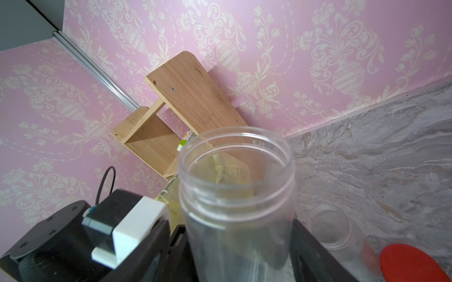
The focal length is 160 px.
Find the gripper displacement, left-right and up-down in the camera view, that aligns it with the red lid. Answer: 26.8 cm right; 17.5 cm down
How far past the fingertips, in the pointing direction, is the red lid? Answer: 7.2 cm
